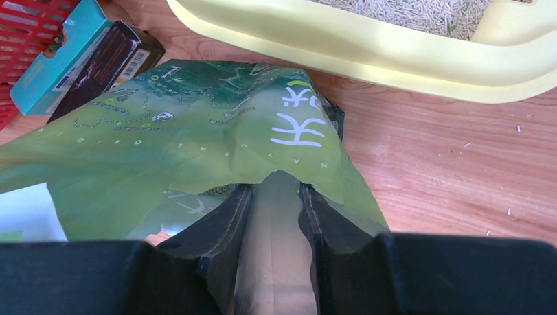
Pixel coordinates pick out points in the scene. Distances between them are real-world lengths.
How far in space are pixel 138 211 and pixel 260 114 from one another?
85 millimetres

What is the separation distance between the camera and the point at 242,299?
0.09 m

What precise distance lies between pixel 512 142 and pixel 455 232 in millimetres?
110

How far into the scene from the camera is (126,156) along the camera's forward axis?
16.2 centimetres

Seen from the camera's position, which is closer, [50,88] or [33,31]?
[33,31]

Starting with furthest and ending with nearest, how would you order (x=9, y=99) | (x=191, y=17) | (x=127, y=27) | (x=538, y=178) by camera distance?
(x=9, y=99) → (x=127, y=27) → (x=538, y=178) → (x=191, y=17)

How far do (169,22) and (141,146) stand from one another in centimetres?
26.4

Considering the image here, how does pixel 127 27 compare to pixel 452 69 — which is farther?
pixel 127 27

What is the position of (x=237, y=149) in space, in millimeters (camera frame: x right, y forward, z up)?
(-22, 154, 4)

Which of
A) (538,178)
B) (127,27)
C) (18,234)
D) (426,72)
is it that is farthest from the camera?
(127,27)

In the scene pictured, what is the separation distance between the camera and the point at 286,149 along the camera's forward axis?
15.4 cm

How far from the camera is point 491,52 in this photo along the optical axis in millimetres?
197

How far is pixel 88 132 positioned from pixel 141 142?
40 mm

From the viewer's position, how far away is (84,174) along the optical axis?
0.15m

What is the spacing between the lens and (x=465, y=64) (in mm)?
203

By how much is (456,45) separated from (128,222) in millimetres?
224

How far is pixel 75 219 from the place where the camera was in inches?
5.11

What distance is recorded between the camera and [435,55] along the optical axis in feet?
0.66

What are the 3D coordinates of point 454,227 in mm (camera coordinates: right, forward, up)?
(192, 323, -77)

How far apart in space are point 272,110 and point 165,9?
28.0 centimetres

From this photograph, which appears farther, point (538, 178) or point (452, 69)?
point (538, 178)

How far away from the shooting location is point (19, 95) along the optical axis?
0.39 m

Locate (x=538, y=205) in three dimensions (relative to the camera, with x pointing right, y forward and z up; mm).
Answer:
(264, 300, -49)
